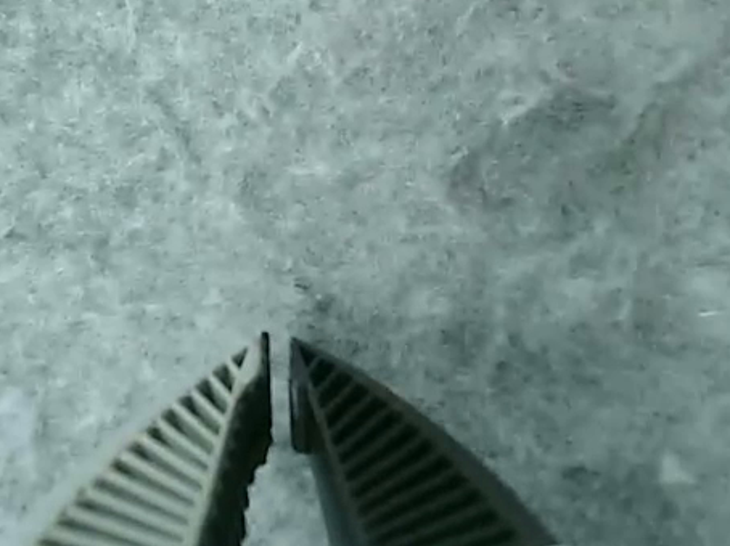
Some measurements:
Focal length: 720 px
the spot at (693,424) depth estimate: 14 cm
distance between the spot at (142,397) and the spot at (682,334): 11 cm
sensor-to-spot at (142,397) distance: 14 cm
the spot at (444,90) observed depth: 15 cm
